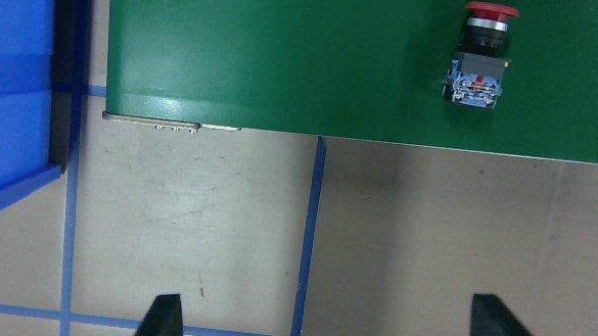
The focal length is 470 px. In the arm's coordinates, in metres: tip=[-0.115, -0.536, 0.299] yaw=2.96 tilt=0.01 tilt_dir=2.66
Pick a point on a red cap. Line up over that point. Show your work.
Red cap: at (483, 9)
Where the gripper would land: (305, 156)
Gap right in the image ≈ 0.136 m
Gap up in the image ≈ 0.126 m
Image right, in the arm's axes = (cos(yaw), sin(yaw)) = (cos(2.96), sin(2.96)) = (-0.984, 0.181)
Image up, in the arm's axes = (-sin(yaw), cos(yaw)) = (-0.181, -0.984)
Move = gap right × image right + gap up × image up = 0.136 × (-0.984, 0.181) + 0.126 × (-0.181, -0.984) = (-0.157, -0.099) m
Goal = tip + move = (-0.115, -0.536) + (-0.157, -0.099) = (-0.272, -0.635) m
Length of the move = √((-0.157)² + (-0.099)²) = 0.186 m
Lined up to begin with (within 0.02 m)? 0.186 ≥ 0.02, so no
